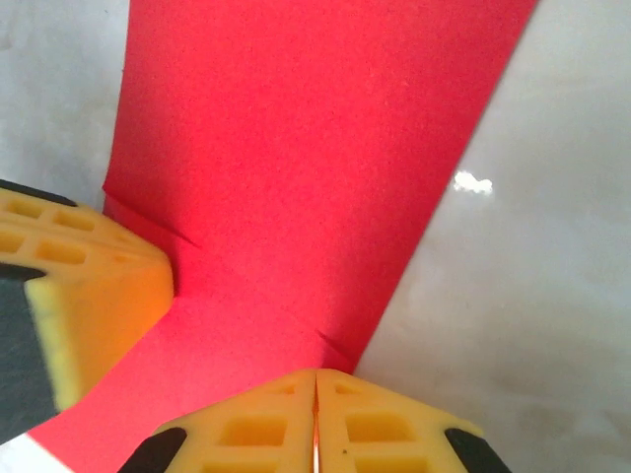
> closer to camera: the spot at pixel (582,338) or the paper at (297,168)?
spot at pixel (582,338)
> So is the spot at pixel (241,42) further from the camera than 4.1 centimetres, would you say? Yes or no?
yes
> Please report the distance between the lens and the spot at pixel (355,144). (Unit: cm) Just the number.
8.2
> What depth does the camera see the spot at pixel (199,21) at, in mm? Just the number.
95
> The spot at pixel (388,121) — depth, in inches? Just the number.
3.1
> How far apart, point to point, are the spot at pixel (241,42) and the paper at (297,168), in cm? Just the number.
3.3
